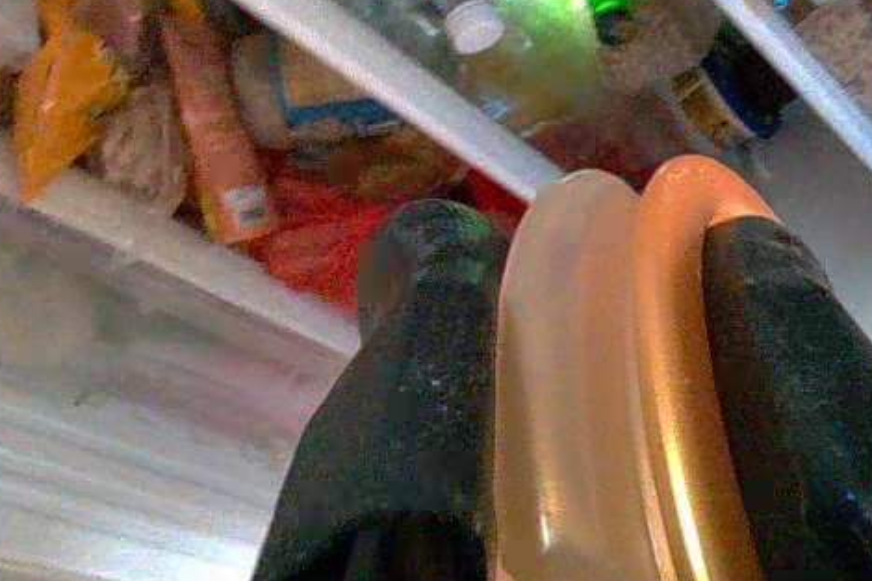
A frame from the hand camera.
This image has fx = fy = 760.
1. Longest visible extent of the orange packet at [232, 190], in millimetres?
About 143mm.
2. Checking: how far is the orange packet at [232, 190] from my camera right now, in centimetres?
About 47.8cm.
